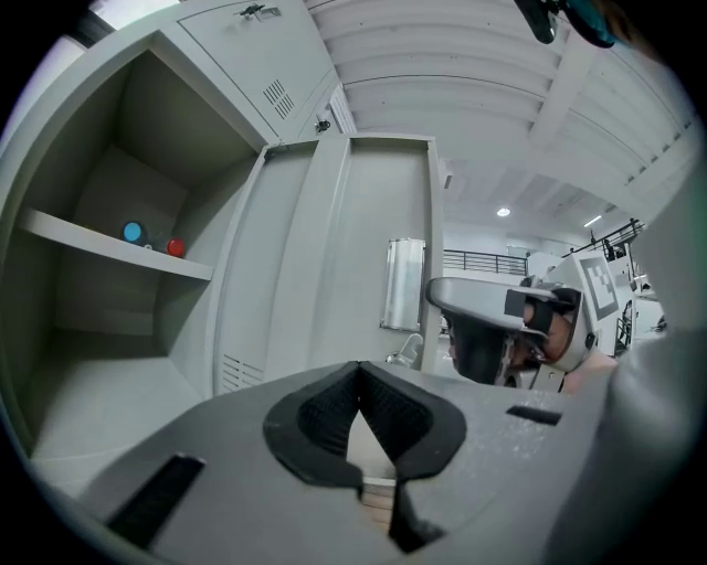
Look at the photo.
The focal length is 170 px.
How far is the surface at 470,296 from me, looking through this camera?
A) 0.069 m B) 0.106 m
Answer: B
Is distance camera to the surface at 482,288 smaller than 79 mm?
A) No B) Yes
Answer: A
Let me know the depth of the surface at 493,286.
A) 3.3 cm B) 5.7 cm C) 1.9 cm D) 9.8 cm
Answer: D
